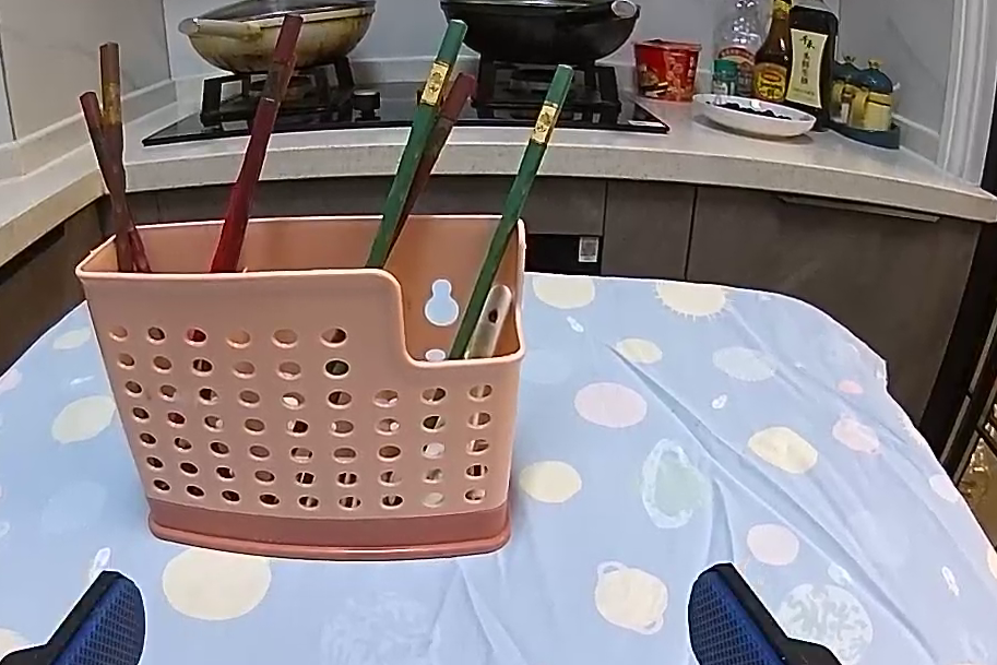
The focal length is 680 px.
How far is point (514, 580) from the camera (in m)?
0.305
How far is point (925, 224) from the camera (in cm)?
77.2
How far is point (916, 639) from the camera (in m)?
0.247
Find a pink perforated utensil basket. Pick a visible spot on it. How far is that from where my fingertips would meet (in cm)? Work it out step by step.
Where the fingertips would meet: at (424, 576), depth ≈ 12.9 cm
Pink perforated utensil basket: at (289, 417), depth ≈ 27.9 cm
Ahead = object depth − fingertip depth = 27.9 − 12.9 = 15.0 cm
Right of the fingertips ≈ -5.5 cm
Down from the fingertips ≈ -2.5 cm
Straight-line distance = √(ahead² + right² + down²) = √(15.0² + (-5.5)² + (-2.5)²) = 16.2 cm
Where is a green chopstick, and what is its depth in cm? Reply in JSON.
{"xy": [562, 76], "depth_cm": 27.3}
